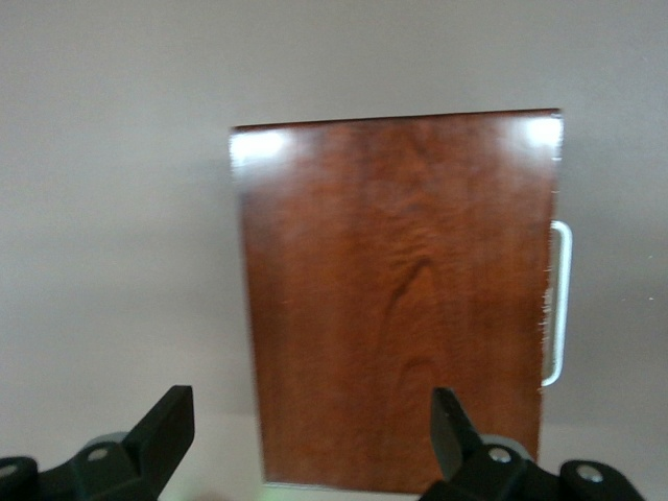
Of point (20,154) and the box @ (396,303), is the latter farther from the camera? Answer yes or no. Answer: No.
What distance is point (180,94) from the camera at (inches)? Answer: Roughly 21.4 inches.
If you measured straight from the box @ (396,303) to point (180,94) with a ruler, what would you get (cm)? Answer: Roughly 41.9 centimetres.
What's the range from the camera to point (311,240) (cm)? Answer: Roughly 34.0 centimetres.
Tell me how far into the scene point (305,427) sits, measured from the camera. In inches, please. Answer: Roughly 14.9 inches.
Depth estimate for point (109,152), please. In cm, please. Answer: Roughly 57.3 centimetres.
